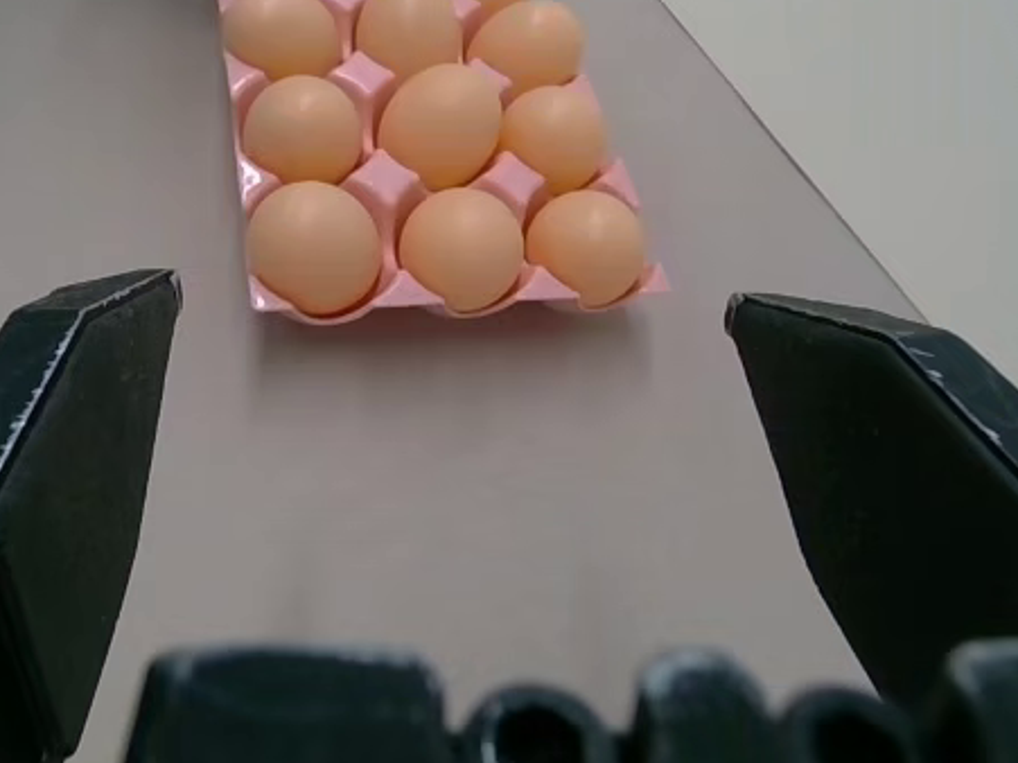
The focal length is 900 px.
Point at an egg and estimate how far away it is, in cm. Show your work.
Location: (461, 242)
Endpoints: (422, 203), (509, 290)
Span in pixels = √((509 - 422)² + (290 - 203)²) = 123 px
Actual span ≈ 3.9 cm
Distance = focal length × actual span / span in pixels = 900 × 3.9 / 123 = 28.5 cm
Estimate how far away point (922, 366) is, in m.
0.071
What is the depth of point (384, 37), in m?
0.329
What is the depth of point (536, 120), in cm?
31.3
